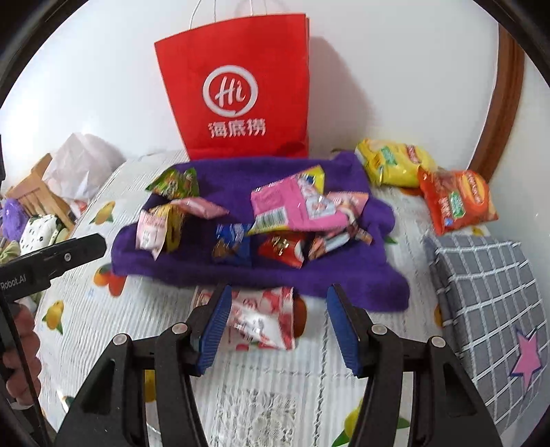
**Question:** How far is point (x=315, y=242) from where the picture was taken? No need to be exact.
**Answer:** I'd estimate 23 centimeters.

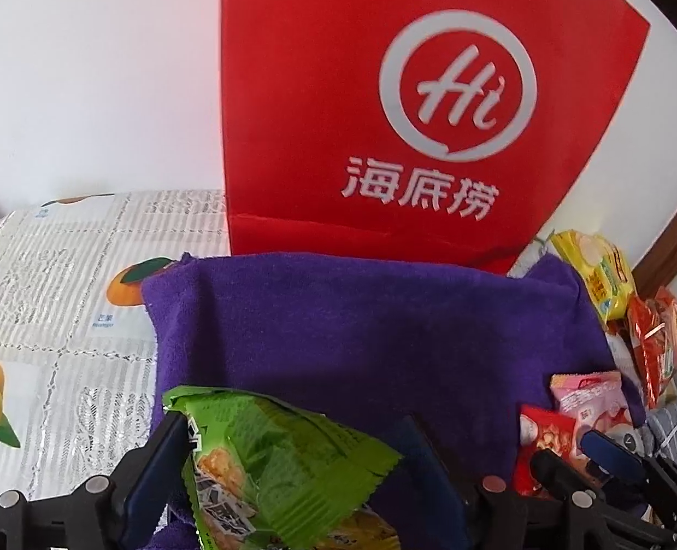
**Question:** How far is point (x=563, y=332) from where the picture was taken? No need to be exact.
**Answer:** I'd estimate 25 centimeters.

